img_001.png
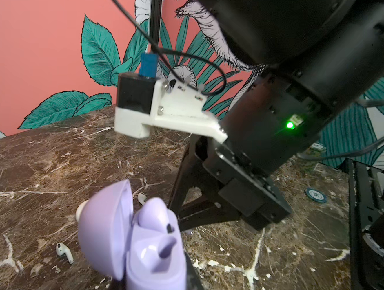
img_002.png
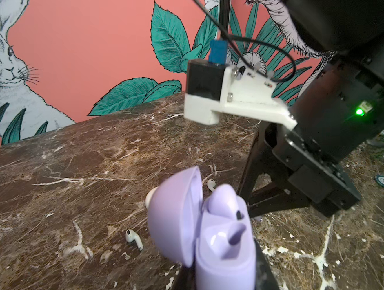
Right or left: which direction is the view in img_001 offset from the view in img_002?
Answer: Right
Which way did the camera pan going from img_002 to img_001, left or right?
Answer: Right
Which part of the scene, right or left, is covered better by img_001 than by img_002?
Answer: Right
